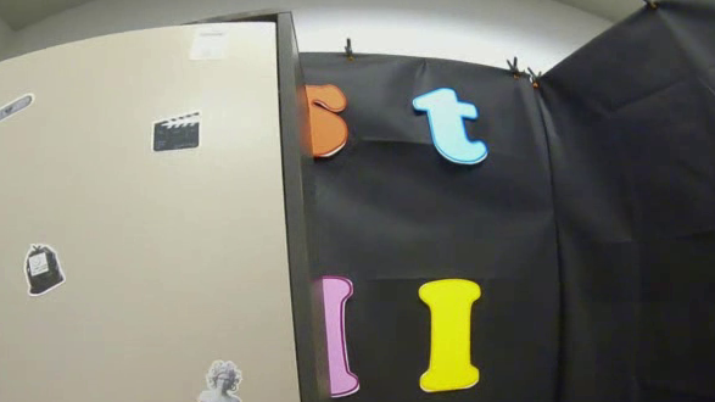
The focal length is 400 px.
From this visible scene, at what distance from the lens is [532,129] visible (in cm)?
98.9

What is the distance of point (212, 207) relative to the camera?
12.34 inches

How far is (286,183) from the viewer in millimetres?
327

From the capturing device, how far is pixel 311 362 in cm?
28.4

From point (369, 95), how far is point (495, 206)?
1.367ft

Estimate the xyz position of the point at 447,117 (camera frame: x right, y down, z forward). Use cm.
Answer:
(22.2, -24.4, 95.4)

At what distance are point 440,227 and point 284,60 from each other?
0.59m

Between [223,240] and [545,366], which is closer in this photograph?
[223,240]

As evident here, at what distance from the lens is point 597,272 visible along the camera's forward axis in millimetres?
757

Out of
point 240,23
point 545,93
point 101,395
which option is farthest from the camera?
point 545,93

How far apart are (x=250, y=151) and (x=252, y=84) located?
0.275 ft

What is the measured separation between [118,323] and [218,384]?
0.11m

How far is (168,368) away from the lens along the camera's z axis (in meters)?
0.27

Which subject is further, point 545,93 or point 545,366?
point 545,93

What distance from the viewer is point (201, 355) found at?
274mm

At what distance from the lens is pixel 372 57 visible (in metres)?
1.01

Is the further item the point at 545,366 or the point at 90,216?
the point at 545,366

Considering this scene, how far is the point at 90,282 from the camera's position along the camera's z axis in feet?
0.91

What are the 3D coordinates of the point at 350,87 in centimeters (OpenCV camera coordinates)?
(-1.2, -32.2, 94.0)

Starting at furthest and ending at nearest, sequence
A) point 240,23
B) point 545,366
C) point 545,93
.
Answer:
1. point 545,93
2. point 545,366
3. point 240,23

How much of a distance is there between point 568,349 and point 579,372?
7.1 cm

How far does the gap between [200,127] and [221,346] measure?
8.65 inches

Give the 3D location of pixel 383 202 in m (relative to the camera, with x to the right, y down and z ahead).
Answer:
(0.055, 0.003, 0.852)
